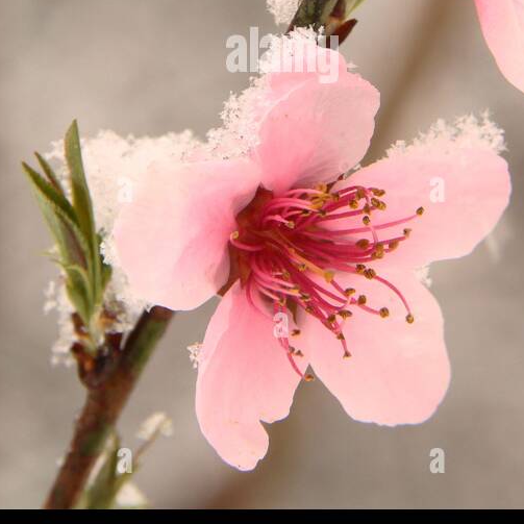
Estimate the camera's range to the pink flower petal located at column 242, row 380. A rough figure will do. Don't use digits.
One hundred six millimetres
what is distance of the green leaf located at column 84, row 209 to the camera
A rough figure will do. Don't use digits.
One hundred six millimetres
dist the pink blossom flower located at column 313, row 253 to the pink flower petal located at column 242, row 380? A rough figure will do. Don't use digits.
Fourteen millimetres
Taking depth into account, what's the distance between the brown twig located at column 105, row 406 and the green leaf located at column 84, row 209? A rough figure will do. Don't use digits.
Eighteen millimetres
Estimate the distance from the camera to the pink blossom flower located at column 313, row 253. A rough figure will do. Don't use digits.
One hundred fourteen millimetres
What distance separates the brown twig located at column 105, row 406 from the camera? A rough figure will do. Don't use digits.
One hundred twelve millimetres
Depth estimate for pixel column 477, row 211, please. A rough figure will do. Don't use digits.
One hundred eight millimetres
